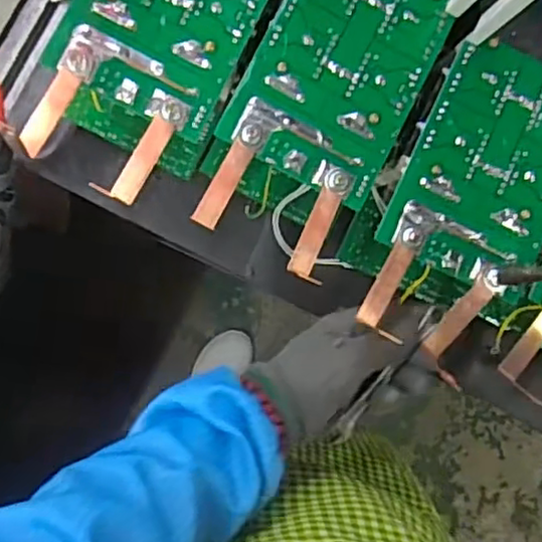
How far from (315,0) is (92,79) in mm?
159

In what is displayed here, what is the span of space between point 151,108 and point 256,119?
70mm

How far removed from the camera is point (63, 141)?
0.547 m

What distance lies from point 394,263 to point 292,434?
13.4 cm

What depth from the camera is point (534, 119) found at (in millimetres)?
465

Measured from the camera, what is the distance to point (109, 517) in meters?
0.336

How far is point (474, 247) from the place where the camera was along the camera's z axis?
1.523ft

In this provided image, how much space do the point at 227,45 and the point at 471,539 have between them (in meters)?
1.205

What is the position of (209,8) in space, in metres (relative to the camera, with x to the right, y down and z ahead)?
(-0.041, -0.175, 0.441)

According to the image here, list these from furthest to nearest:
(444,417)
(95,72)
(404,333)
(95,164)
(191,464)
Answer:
(444,417) > (95,164) > (404,333) > (95,72) > (191,464)

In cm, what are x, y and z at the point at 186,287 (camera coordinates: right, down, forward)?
(-15.9, 3.0, 126.5)

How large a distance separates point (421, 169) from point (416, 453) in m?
0.983

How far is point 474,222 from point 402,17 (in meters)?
0.151

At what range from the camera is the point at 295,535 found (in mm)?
426

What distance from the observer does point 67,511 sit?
336 millimetres

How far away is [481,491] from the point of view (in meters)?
1.337

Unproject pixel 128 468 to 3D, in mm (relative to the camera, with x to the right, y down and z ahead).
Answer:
(-77, 107, 367)

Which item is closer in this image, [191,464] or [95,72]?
[191,464]

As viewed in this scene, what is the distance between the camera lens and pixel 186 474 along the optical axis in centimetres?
37.7

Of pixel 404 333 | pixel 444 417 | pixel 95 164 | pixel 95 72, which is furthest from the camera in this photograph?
pixel 444 417

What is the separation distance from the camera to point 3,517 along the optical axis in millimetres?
330

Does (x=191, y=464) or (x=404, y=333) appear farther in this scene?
(x=404, y=333)
